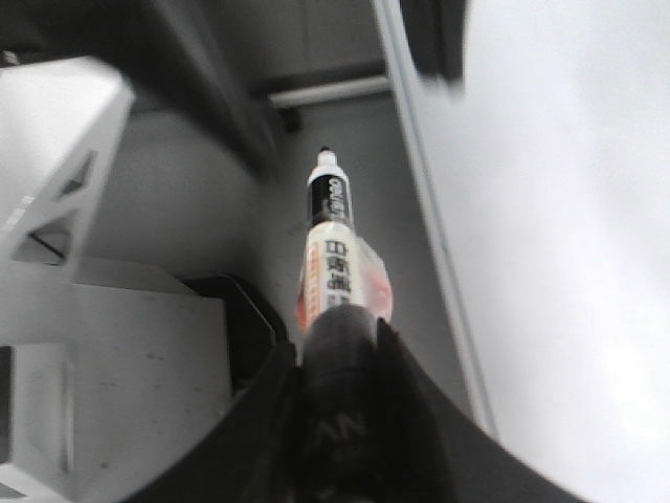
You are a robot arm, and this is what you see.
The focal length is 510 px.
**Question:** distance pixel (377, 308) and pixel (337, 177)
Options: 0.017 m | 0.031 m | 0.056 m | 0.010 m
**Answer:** 0.056 m

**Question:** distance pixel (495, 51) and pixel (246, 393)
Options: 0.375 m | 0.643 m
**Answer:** 0.375 m

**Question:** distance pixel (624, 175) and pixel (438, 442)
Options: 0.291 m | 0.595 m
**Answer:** 0.291 m

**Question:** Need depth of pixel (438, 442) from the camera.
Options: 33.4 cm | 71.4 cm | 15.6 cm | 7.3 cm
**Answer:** 7.3 cm

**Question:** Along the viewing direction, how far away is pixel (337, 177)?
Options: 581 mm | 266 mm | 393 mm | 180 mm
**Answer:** 180 mm

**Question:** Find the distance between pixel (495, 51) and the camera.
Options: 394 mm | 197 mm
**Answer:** 394 mm

